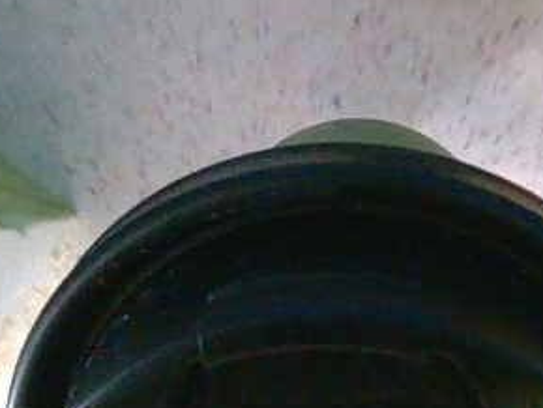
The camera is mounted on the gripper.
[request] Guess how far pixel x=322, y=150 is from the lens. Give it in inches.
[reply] 3.3 in
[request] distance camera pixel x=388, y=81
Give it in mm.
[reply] 287 mm
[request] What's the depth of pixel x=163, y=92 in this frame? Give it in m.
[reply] 0.299 m
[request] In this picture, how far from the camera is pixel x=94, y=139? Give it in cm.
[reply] 30.3 cm
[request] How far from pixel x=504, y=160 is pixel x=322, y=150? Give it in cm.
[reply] 21.7 cm
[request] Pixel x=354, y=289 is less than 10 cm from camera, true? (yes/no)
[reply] yes
